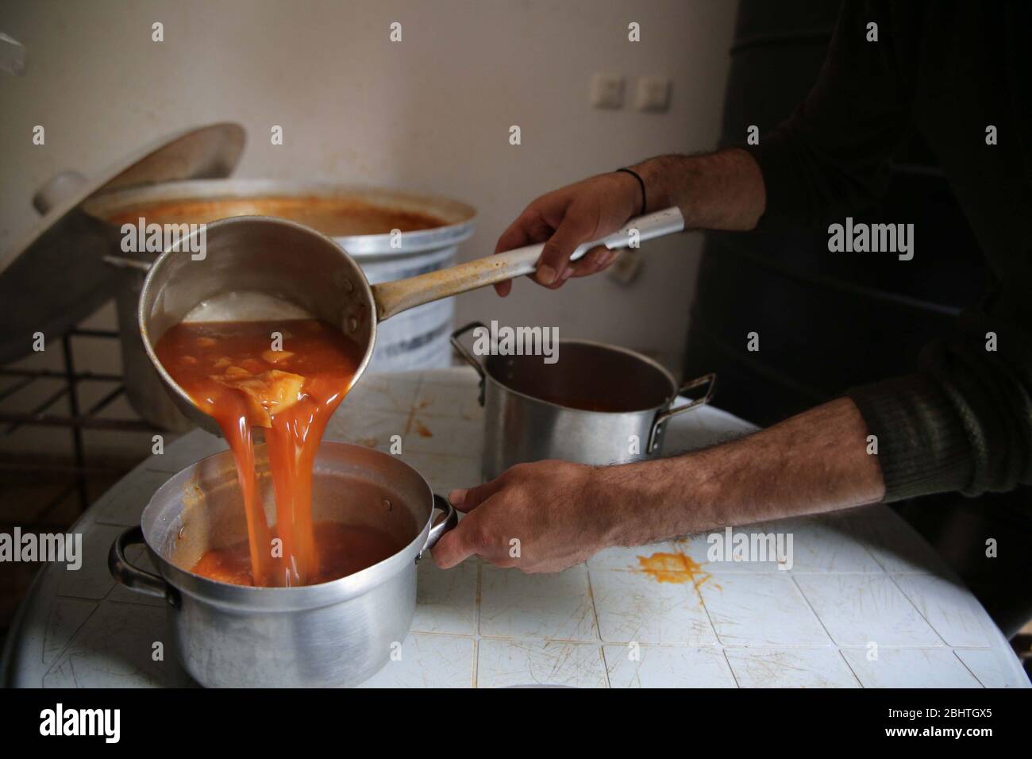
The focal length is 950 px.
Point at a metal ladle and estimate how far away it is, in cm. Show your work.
Pixel: (316, 282)
Opposite edges: (143, 302), (683, 229)
Size in pixels = sqrt((683 - 143)^2 + (302 - 229)^2) = 545 px
Physical size ≈ 45.0 cm
Depth = focal length * physical size / size in pixels = 950 * 45.0 / 545 = 78.4 cm
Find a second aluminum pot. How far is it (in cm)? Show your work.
Pixel: (285, 615)
Opposite edges: (124, 584), (455, 522)
Size in pixels = sqrt((455 - 124)^2 + (584 - 522)^2) = 337 px
Physical size ≈ 23.1 cm
Depth = focal length * physical size / size in pixels = 950 * 23.1 / 337 = 65.1 cm
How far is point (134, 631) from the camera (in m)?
0.708
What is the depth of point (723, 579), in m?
0.825
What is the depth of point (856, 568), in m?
0.850
